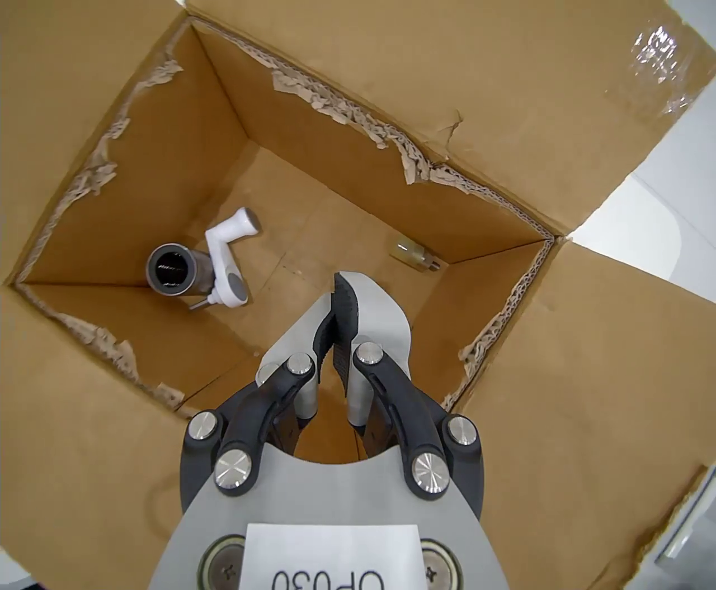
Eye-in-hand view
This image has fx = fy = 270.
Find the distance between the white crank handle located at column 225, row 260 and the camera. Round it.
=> 30 cm
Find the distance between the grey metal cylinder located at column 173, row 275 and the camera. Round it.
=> 27 cm
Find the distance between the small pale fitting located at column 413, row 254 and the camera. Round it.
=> 31 cm
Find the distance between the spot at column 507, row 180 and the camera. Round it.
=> 15 cm
